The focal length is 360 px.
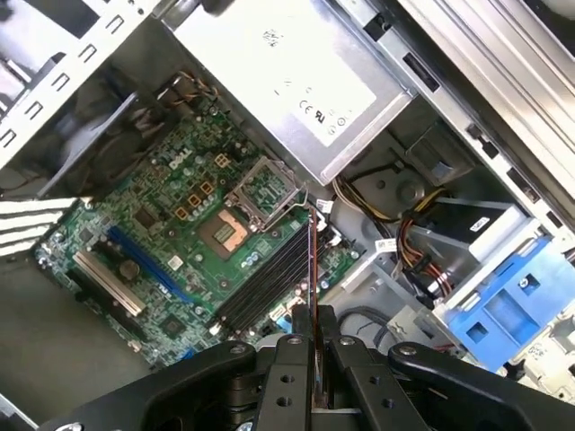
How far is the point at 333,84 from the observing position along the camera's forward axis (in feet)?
0.699

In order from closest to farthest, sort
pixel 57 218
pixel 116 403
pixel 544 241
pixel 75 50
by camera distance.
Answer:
pixel 116 403
pixel 75 50
pixel 544 241
pixel 57 218

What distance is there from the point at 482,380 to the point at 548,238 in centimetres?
17.1

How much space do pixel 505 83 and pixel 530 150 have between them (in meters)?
0.210

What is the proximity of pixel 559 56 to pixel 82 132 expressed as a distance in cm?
44.9

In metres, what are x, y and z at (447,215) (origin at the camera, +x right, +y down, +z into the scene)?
(0.129, -0.004, 0.285)

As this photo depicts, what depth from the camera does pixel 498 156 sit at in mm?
210

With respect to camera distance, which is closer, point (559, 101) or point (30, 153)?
point (30, 153)

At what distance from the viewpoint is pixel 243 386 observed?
4.12 inches

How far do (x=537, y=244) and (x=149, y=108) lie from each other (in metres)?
0.269

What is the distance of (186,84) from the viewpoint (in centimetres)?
29.9

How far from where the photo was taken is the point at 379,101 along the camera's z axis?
21.4 cm

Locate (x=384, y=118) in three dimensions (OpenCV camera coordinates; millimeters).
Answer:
(59, -62, 215)

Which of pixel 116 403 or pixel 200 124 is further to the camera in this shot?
pixel 200 124

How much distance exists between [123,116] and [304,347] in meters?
0.183

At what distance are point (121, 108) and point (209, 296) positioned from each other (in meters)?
0.217

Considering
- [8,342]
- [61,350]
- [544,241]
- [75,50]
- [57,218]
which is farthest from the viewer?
[57,218]

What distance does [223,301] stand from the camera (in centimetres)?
36.9

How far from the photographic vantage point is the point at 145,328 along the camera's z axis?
37.3cm

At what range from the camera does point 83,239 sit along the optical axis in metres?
0.360

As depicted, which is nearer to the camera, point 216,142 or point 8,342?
point 8,342

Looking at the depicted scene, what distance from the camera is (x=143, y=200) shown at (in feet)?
1.178

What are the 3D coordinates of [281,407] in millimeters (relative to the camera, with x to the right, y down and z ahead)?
(-1, 42, 79)
